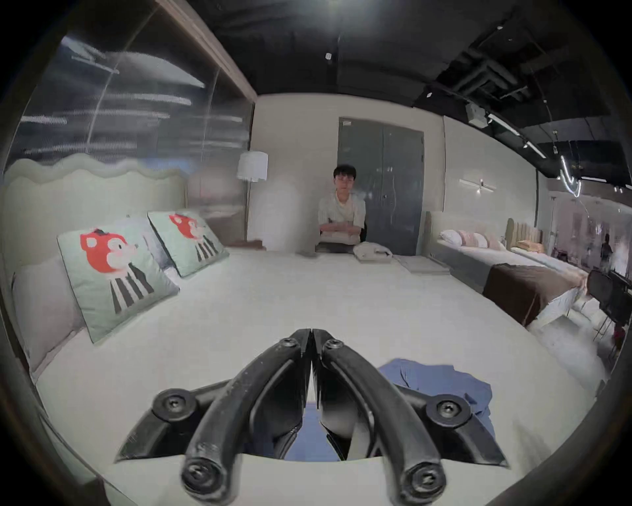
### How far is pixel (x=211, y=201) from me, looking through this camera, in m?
It's roughly 1.746 m from the lens.

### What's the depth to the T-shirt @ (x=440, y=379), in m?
I'd say 0.292 m.

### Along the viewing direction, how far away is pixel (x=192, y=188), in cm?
139.6 cm.

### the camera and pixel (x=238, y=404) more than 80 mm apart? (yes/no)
No

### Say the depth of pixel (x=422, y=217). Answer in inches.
Its depth is about 107.2 in.

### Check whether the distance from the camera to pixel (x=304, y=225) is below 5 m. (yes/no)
Yes

